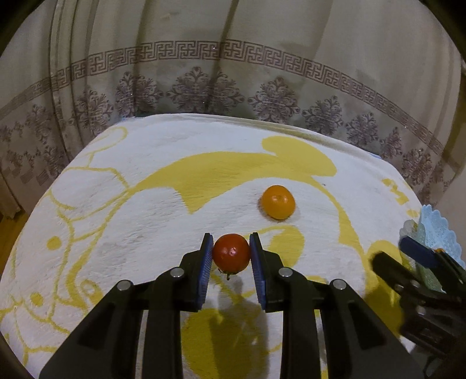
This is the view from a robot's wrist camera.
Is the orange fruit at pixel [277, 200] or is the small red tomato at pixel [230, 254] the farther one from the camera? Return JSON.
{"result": "orange fruit"}
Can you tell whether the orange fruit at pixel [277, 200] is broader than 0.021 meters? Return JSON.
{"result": true}
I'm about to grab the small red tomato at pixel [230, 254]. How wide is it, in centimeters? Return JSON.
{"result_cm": 2.6}
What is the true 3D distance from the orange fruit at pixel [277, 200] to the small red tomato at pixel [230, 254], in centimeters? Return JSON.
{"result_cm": 10.2}
